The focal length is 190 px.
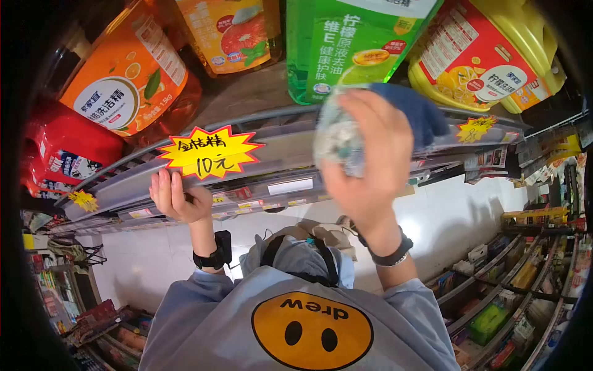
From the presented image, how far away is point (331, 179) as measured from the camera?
6.41 inches

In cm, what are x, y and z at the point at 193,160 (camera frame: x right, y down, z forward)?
(-11.7, -3.2, 16.4)

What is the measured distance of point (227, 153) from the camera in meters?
0.168

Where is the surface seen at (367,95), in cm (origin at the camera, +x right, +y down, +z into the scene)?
(4.4, -7.3, 12.6)

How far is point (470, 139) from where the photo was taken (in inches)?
8.52

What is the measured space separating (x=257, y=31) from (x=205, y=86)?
0.294ft

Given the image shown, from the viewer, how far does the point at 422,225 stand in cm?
147.6

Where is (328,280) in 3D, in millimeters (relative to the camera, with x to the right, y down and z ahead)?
(46, 215, 421)

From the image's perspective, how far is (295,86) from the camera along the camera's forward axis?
6.58 inches

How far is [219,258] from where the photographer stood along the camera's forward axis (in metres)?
0.317

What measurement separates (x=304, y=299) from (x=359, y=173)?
0.798 ft

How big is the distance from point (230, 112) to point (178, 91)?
2.50 inches

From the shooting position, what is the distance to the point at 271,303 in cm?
25.3

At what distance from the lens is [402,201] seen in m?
1.485

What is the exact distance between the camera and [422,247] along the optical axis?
150.8 centimetres

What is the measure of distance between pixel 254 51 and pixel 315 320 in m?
0.342

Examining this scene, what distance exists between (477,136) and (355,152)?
26.1cm
